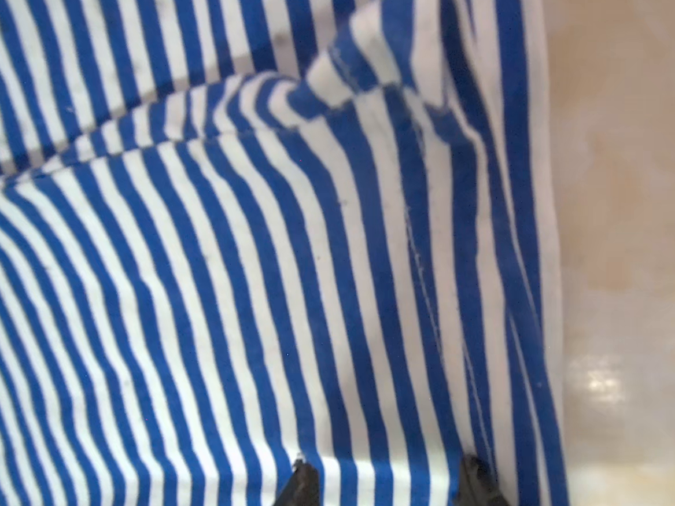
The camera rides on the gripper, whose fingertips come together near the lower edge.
What is the full left/right, up/down, forward/back move of the jaws toward the striped cloth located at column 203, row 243 in m? Leave out the unit. Use signs: + is right and down and forward.

[-0.046, -0.046, 0.030]

